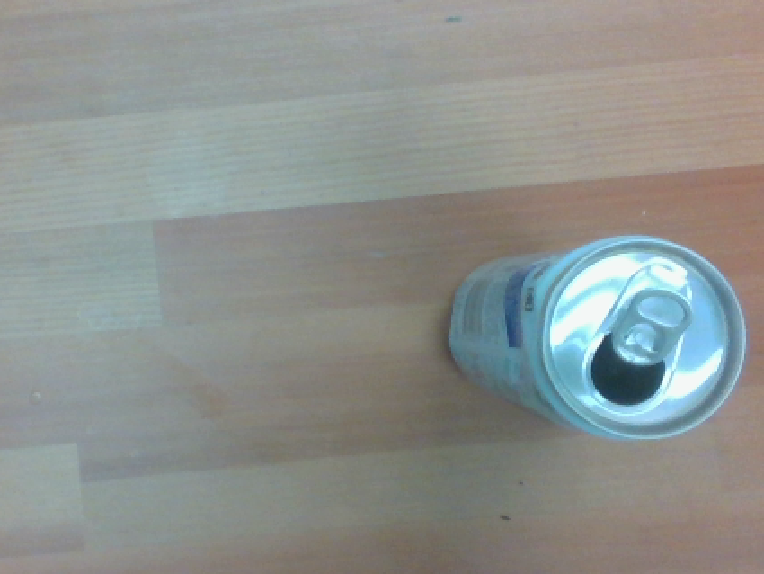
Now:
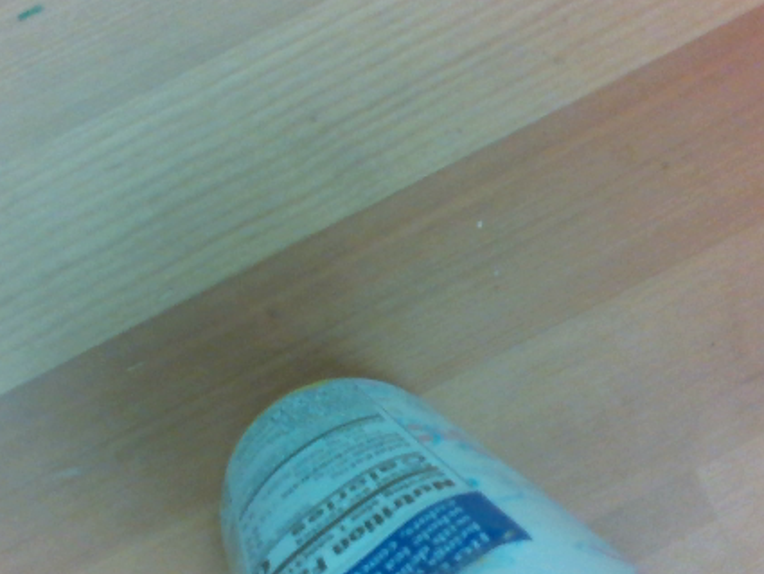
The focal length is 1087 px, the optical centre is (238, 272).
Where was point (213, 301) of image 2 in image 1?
[486, 197]
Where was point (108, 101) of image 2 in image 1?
[473, 76]
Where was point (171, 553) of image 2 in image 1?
[412, 318]
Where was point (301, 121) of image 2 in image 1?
[568, 123]
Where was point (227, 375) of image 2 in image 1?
[478, 238]
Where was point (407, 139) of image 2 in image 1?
[621, 154]
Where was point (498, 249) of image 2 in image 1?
[648, 229]
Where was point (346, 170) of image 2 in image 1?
[582, 157]
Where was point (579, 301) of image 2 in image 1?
hidden
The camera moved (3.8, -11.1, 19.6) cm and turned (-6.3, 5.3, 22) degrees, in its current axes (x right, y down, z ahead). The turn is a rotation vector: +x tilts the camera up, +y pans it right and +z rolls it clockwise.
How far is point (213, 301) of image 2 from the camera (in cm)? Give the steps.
In image 1: (486, 197)
Lens distortion: small
Corrected for the turn = (486, 197) rotated by (6.3, -5.3, -22) degrees = (319, 11)
Parallax in y = 11 - 301 = -290 px
Pixels from centre = 11 - 272 = -261 px
Depth = (focal length * move down - pixels from centre * move ahead) / parallax = (1087 * (-11.1) - (-261) * 19.6) / (-290) = (-12065.7 - (-5115.6)) / (-290) = -6950.1 / (-290) = 24.0 cm
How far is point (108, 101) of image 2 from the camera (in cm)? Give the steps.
In image 1: (473, 76)
Lens distortion: small
Corrected for the turn = (473, 76) rotated by (6.3, -5.3, -22) degrees = (263, -101)
Parallax in y = -101 - 101 = -202 px
Pixels from centre = -101 - 272 = -373 px
Depth = (focal length * move down - pixels from centre * move ahead) / parallax = (1087 * (-11.1) - (-373) * 19.6) / (-202) = (-12065.7 - (-7310.8)) / (-202) = -4754.9 / (-202) = 23.5 cm
